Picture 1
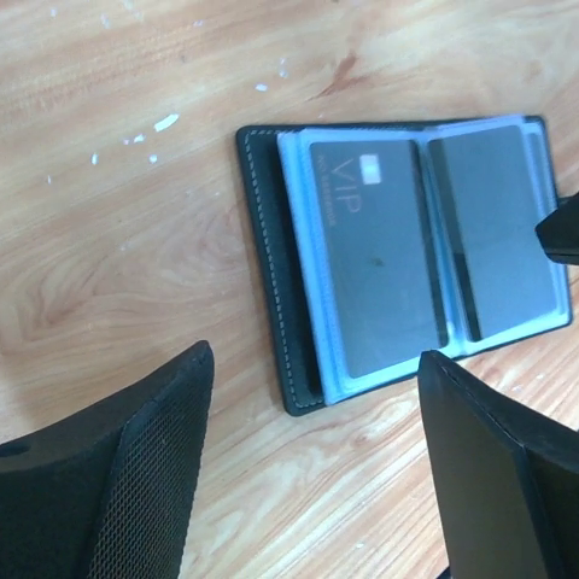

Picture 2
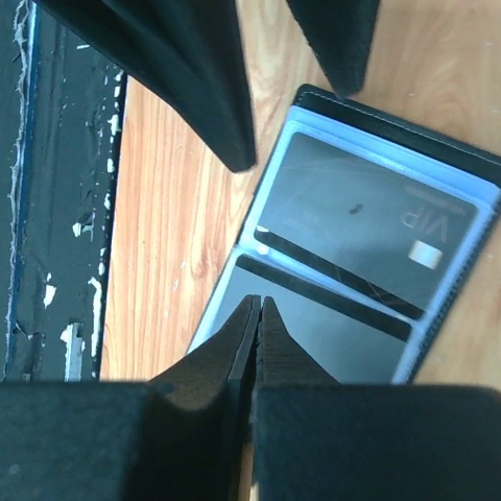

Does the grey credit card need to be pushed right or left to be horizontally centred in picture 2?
Left.
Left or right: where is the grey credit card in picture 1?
Right.
